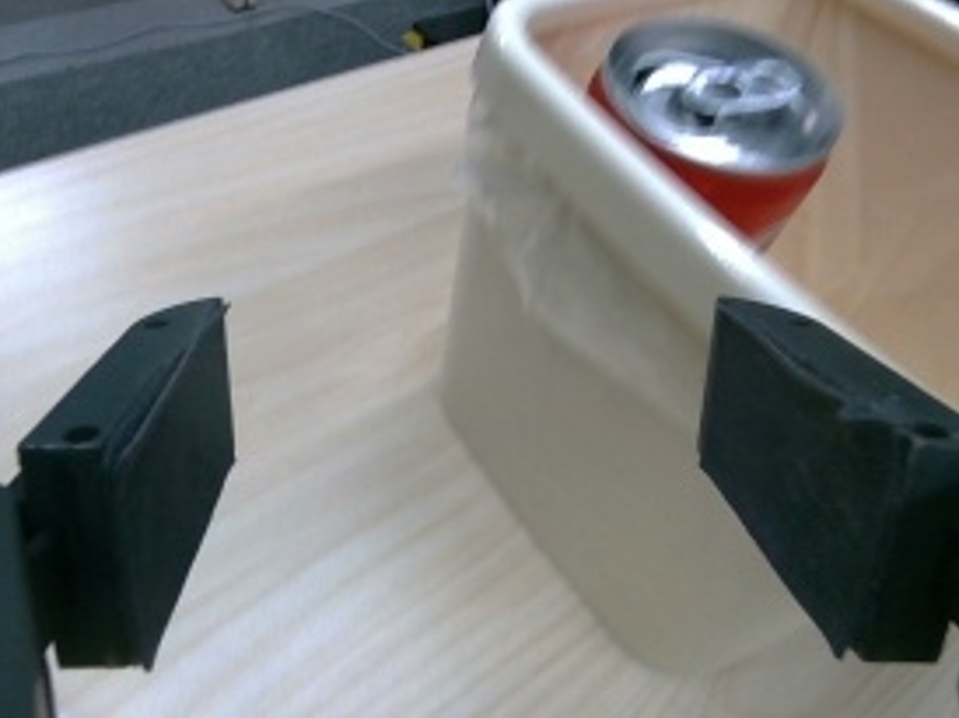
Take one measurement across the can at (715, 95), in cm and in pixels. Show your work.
True size ≈ 5.5 cm
Endpoints: (639, 26), (813, 183)
Size in pixels = √((813 - 639)² + (183 - 26)²) = 234 px
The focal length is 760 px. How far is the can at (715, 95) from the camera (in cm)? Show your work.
Distance = focal length × true size / size in pixels = 760 × 5.5 / 234 = 17.9 cm
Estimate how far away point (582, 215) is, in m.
0.167
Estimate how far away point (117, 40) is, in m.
1.536
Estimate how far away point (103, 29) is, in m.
1.555
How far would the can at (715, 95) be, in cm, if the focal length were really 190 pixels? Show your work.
Distance = focal length × true size / size in pixels = 190 × 5.5 / 234 = 4.5 cm
